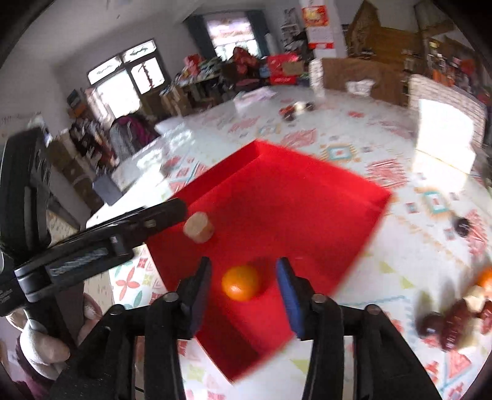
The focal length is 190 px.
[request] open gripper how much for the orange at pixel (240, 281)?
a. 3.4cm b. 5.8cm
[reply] a
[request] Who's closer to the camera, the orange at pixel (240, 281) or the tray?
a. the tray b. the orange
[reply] b
